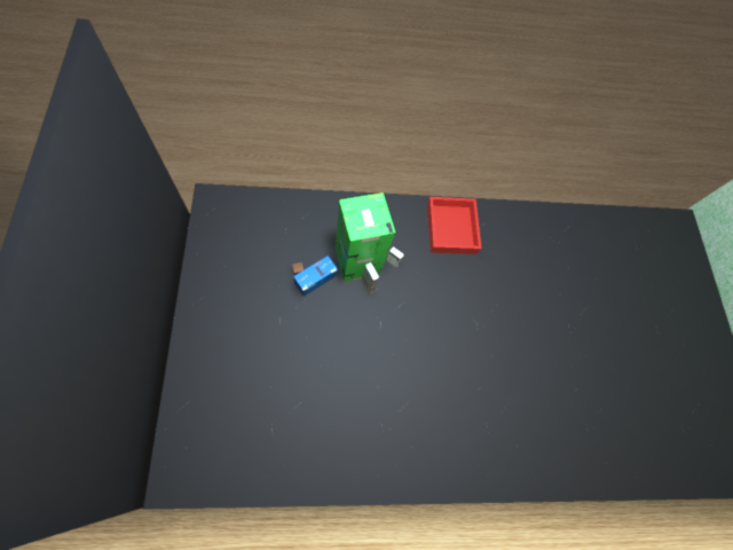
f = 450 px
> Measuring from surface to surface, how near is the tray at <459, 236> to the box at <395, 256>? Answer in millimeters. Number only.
94
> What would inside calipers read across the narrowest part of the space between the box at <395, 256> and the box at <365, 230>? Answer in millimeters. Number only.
28
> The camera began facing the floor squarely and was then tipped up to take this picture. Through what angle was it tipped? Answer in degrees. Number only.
23
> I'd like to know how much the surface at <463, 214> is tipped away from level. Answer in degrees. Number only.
1
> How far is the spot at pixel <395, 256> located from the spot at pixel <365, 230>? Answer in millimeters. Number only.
213
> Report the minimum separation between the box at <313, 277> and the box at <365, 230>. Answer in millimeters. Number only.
14
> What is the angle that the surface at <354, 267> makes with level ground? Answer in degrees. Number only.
90
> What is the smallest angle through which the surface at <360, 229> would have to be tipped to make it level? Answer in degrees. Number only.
0
